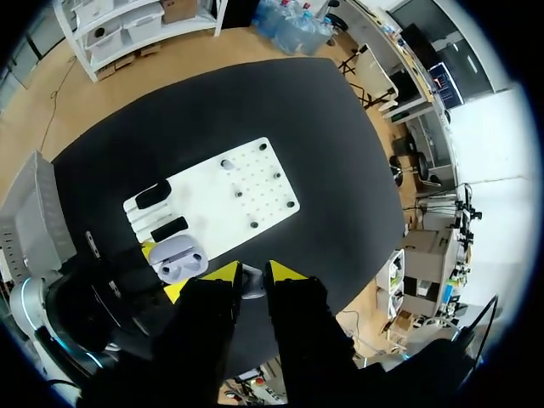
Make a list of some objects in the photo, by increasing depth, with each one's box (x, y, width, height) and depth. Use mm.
- white pegboard: [123, 138, 177, 121]; 306 mm
- white plastic bin: [377, 282, 27, 38]; 1145 mm
- white plastic bin: [376, 249, 29, 44]; 1161 mm

